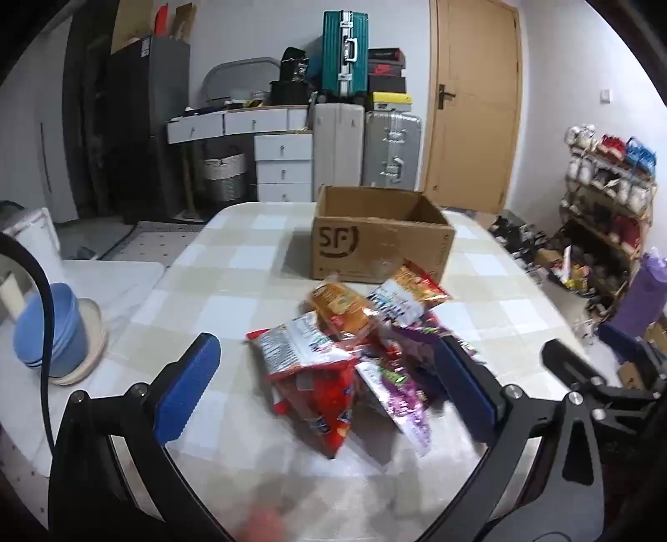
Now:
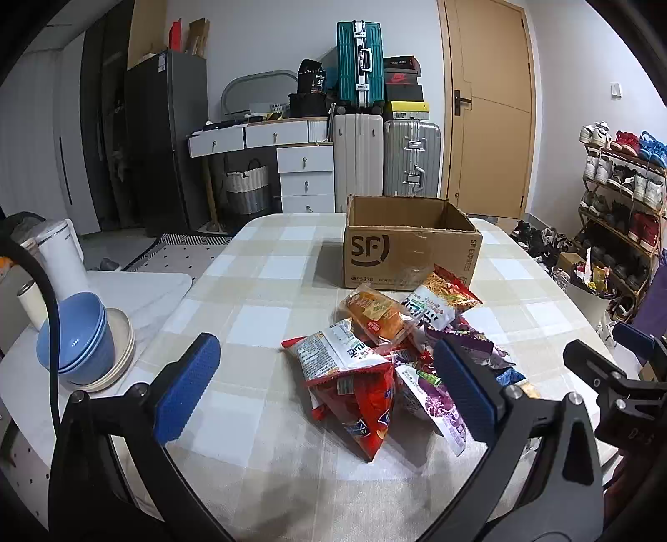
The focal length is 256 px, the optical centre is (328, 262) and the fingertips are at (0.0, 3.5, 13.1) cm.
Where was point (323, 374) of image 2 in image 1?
[284, 368]
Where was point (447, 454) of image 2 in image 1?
[413, 453]
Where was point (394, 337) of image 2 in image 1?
[357, 332]
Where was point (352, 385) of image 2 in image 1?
[312, 381]
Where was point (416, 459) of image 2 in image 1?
[380, 457]
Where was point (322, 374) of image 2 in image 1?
[284, 368]
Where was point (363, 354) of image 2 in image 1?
[325, 349]
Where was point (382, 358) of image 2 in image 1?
[346, 353]
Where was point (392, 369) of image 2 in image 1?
[351, 367]
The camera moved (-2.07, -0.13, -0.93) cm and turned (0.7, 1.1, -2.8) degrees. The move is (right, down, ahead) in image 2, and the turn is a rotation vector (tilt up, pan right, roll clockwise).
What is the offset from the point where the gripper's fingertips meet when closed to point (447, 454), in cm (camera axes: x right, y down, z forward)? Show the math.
Match in image 1: (413, 453)
Lens distortion: too large to triangulate
Estimated depth ≈ 18.6 cm
Right of the camera ≈ 12.2 cm
Down from the camera ≈ 19.7 cm
Offset = (right, down, depth) - fingertips = (12.2, 19.7, 18.6) - (0.0, 3.5, 13.1) = (12.2, 16.2, 5.5) cm
If I closed now, would that point be between the fingertips? no
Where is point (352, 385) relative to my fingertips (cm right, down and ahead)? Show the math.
Match in image 1: (312, 381)
Lens distortion: too large to triangulate
Estimated depth ≈ 22.1 cm
Right of the camera ≈ 2.2 cm
Down from the camera ≈ 11.6 cm
Offset = (right, down, depth) - fingertips = (2.2, 11.6, 22.1) - (0.0, 3.5, 13.1) = (2.2, 8.1, 9.0) cm
If I closed now, would that point be between the fingertips? no
